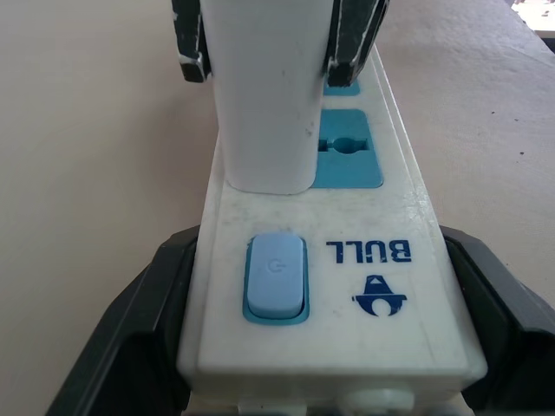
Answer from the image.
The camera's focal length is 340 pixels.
Is the surface at (353,259) at a shallower depth than the free blue socket seen at (348,149)?
Answer: Yes.
Looking at this photo, what's the depth of the blue switch seen at (275,279) (centimetres)? Digits only.
Answer: 6.9
Where along the depth axis is the power strip seen at (329,287), counting from the camera (centimetres)? Digits only.
Answer: 7.1
Tell me how far it is between the power strip seen at (329,287) and the surface at (475,299). (in centimetres) Digits only.
Answer: 2.9
Which lies at a shorter distance from the camera: the surface at (317,386) or the surface at (431,144)?
Answer: surface at (317,386)
how far is the free blue socket seen at (348,149) from the blue switch seen at (275,279) in real life
(in centimetres) Digits only.
Answer: 5.1
Distance from the surface at (317,386) to the surface at (353,259) (centimetres)? Digits only.
Answer: 2.7
How far does the surface at (359,299) lie from the point of view of this shot (centimetres)? Digits only.
Answer: 7.0
